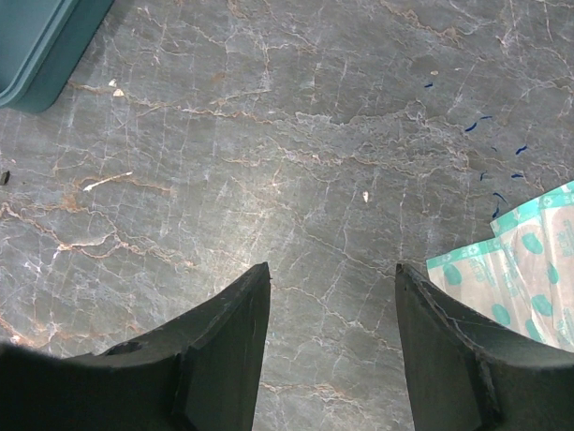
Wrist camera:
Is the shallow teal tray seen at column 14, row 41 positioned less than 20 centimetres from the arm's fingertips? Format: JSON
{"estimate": false}

